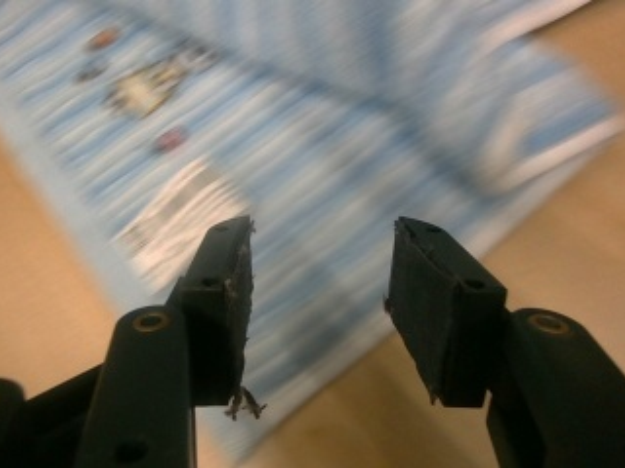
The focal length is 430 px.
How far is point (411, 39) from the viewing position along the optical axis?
0.168 metres

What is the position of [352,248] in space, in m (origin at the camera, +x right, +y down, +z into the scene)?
(0.013, 0.005, 0.139)

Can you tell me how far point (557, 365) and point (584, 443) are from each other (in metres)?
0.014

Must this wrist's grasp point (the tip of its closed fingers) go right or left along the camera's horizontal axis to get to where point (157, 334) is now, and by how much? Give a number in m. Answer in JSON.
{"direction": "left", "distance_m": 0.025}

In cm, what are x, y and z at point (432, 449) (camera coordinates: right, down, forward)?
(3.3, 6.0, 12.0)

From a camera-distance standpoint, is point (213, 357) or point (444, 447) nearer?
point (213, 357)

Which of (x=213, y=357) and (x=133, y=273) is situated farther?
(x=133, y=273)

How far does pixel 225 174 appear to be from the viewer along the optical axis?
0.148 m

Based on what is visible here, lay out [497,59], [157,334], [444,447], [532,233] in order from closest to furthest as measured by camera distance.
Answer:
[157,334] < [444,447] < [532,233] < [497,59]

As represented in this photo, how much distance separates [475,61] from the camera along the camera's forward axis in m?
0.165

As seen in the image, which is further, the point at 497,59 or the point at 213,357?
the point at 497,59

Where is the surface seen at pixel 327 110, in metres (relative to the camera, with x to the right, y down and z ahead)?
(0.005, -0.045, 0.156)

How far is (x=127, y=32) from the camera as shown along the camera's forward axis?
170 millimetres

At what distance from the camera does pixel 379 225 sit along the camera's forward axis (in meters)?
0.142

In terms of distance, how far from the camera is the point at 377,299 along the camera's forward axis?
0.134 meters

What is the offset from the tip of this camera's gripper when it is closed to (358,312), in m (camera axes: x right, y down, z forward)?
(0.014, 0.018, 0.020)

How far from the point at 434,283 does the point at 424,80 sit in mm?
107

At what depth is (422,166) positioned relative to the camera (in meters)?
0.149

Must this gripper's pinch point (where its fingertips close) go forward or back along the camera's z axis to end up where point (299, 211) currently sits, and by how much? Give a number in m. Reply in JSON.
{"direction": "forward", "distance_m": 0.030}

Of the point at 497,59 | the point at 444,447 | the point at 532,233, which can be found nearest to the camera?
the point at 444,447

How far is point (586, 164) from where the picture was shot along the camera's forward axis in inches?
5.91

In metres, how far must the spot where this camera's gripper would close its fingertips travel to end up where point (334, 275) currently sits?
0.025

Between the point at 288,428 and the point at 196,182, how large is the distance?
0.279 feet

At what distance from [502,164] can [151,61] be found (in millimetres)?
138

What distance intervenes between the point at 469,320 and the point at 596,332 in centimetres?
8.4

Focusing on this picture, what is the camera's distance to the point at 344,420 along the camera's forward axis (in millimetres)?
122
